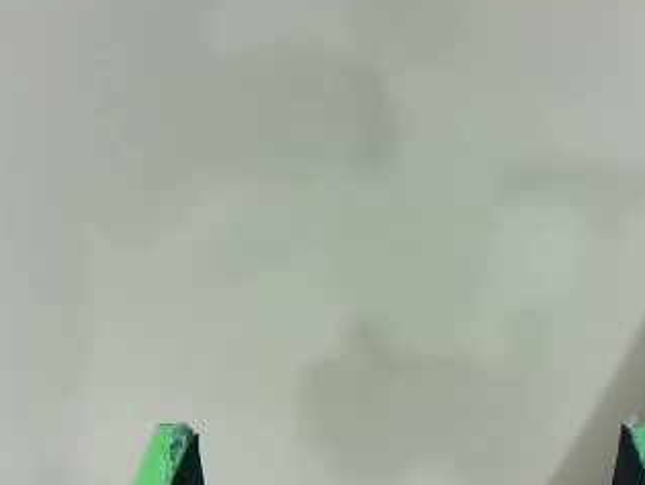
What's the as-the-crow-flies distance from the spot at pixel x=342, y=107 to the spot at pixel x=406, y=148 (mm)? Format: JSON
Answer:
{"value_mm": 29}
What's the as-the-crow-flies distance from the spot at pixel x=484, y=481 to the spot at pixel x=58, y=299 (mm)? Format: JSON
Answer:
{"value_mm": 173}
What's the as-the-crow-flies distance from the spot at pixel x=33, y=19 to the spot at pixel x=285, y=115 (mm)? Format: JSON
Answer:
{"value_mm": 111}
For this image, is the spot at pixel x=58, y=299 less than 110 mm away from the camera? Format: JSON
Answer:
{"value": false}
